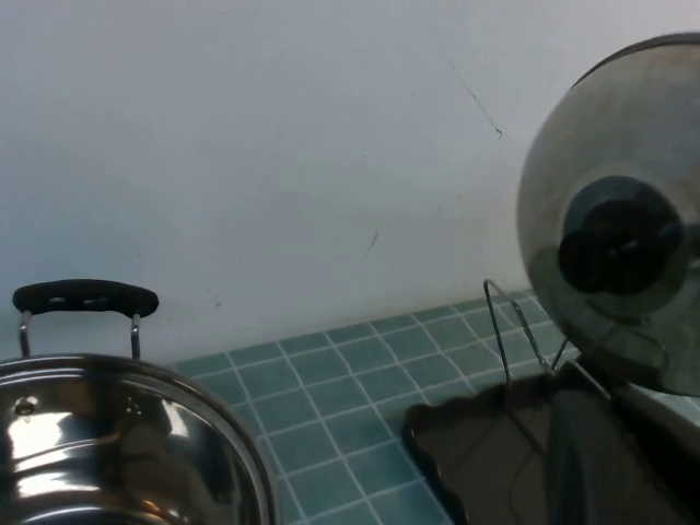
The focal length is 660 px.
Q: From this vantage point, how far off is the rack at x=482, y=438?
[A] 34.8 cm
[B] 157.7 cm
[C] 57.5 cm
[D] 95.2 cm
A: C
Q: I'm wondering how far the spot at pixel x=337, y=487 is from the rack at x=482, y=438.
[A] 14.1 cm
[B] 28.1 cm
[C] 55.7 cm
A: A
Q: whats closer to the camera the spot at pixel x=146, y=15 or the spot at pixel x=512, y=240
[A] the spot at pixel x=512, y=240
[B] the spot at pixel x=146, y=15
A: B
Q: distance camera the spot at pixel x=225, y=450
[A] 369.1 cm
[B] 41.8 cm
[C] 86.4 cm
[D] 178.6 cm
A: B
